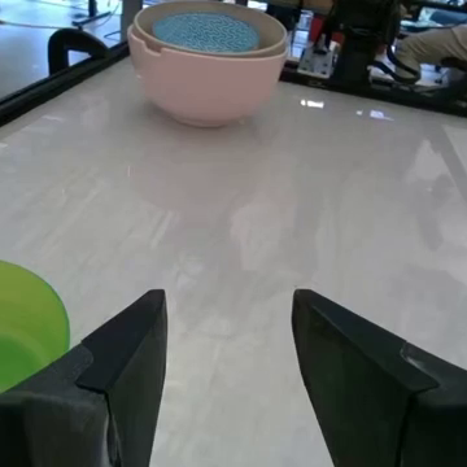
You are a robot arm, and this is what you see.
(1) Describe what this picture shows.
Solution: A two-fingered black gripper is over a shiny pale tabletop, with nested pink and beige bowls holding something blue near the far edge and part of a bright green round object at the left.
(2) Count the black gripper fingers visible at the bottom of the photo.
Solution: Two
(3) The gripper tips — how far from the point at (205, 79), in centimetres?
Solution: That's about 36.9 cm.
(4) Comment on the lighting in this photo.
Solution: The scene is brightly lit, with soft reflections and glare on the glossy tabletop.
